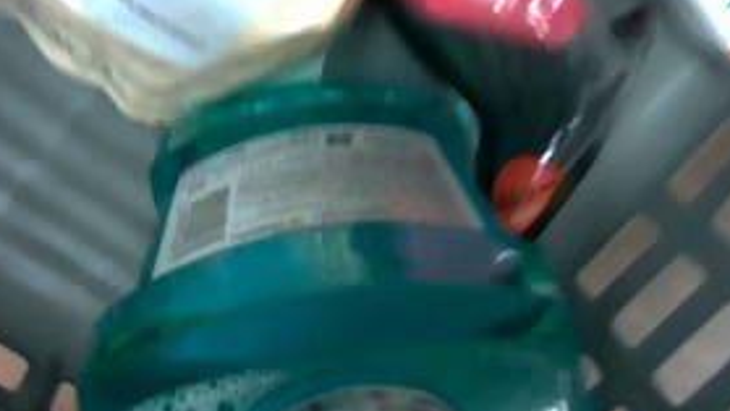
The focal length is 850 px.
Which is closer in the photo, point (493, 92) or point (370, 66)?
point (493, 92)

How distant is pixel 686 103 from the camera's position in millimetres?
232

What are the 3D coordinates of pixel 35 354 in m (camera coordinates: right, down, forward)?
(-0.090, 0.041, 0.235)

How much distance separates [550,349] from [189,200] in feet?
0.278

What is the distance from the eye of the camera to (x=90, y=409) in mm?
115

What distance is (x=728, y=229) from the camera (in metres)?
0.205

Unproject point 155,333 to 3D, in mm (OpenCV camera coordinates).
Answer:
(-28, 18, 117)

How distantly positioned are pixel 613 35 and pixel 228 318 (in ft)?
0.436

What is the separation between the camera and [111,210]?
0.782 ft

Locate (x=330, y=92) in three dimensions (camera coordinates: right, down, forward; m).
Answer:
(-0.008, -0.026, 0.199)

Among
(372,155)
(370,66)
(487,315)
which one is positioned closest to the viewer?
(487,315)

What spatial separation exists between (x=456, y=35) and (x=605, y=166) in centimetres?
6.8

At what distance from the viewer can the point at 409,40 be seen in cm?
21.5

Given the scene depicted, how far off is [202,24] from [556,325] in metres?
0.101

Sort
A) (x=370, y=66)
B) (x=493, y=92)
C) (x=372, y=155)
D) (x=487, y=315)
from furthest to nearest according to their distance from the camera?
(x=370, y=66), (x=493, y=92), (x=372, y=155), (x=487, y=315)

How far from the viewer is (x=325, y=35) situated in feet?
0.598

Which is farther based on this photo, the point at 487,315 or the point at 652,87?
the point at 652,87

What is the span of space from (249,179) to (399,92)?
0.173ft

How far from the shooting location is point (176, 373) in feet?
0.365

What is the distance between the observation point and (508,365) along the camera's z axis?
0.112m

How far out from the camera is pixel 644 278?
8.58 inches

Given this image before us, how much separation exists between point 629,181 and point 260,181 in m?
0.123
